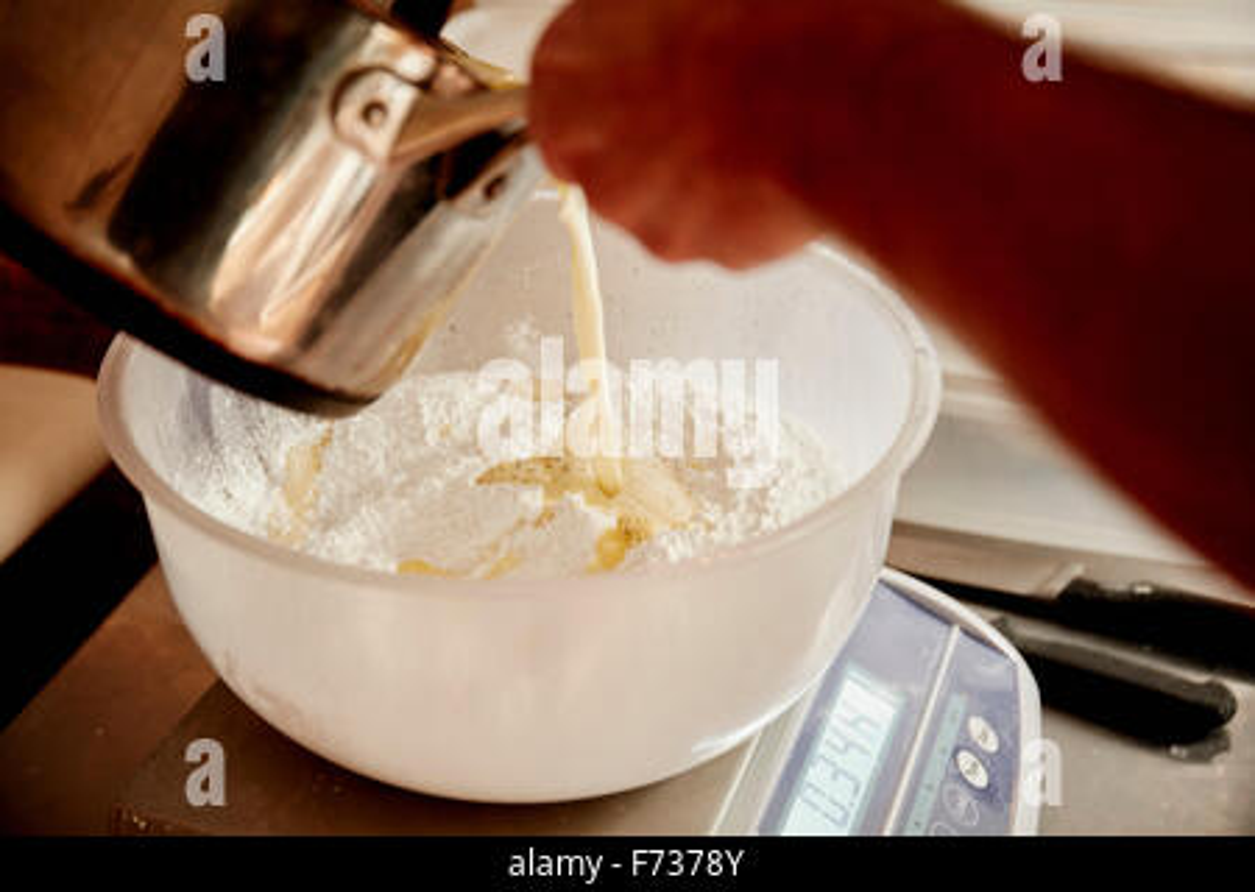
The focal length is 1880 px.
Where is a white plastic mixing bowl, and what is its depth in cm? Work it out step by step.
Position in the image: (595, 631)
Opposite edges: (210, 656), (930, 422)
Span in pixels = √((930 − 210)² + (656 − 422)²) = 757 px
Actual span ≈ 23.9 cm
Depth = focal length × actual span ÷ span in pixels = 1880 × 23.9 ÷ 757 = 59.4 cm
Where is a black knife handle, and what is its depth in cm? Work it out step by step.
Position in the image: (1122, 689)
Opposite edges: (994, 625), (1225, 723)
Span in pixels = √((1225 − 994)² + (723 − 625)²) = 251 px
Actual span ≈ 9.7 cm
Depth = focal length × actual span ÷ span in pixels = 1880 × 9.7 ÷ 251 = 72.7 cm
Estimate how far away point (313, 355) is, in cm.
55.8
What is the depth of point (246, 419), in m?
0.699
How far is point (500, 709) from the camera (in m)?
0.579
